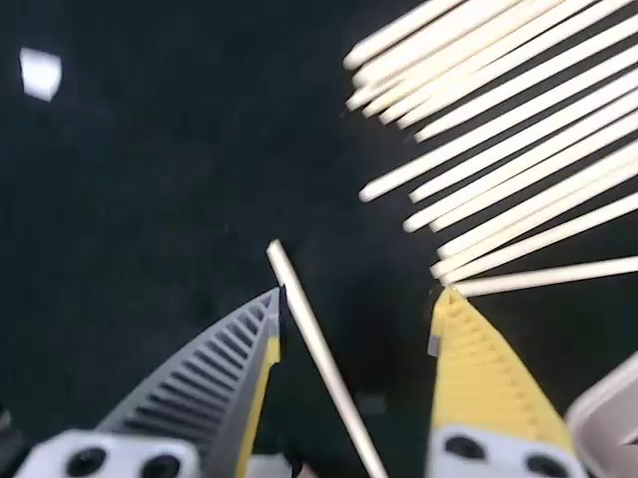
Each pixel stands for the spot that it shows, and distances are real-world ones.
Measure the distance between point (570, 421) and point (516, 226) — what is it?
0.091 m

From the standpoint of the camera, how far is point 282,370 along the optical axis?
193 millimetres

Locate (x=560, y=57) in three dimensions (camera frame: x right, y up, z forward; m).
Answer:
(0.088, 0.061, 0.158)

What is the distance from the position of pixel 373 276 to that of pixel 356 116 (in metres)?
0.063

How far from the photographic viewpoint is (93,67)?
16.1cm

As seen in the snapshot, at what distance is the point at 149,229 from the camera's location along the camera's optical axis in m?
0.175

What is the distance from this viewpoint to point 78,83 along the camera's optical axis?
16.1 centimetres

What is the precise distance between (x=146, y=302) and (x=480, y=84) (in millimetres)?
151

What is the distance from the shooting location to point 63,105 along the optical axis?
0.163 meters

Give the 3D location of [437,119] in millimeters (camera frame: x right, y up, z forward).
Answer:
(47, 42, 167)

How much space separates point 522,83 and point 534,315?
0.092m

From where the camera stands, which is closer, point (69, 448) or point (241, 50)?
point (69, 448)

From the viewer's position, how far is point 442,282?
18.2cm

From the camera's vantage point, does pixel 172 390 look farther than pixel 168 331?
No

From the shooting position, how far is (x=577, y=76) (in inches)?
6.31

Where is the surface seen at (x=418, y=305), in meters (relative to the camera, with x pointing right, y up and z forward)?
(0.045, -0.029, 0.184)

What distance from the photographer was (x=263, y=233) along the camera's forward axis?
17.6 centimetres

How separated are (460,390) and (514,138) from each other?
0.359ft

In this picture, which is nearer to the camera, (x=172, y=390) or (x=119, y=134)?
(x=172, y=390)

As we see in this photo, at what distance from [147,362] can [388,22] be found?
0.163 metres

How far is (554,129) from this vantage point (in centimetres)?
16.5
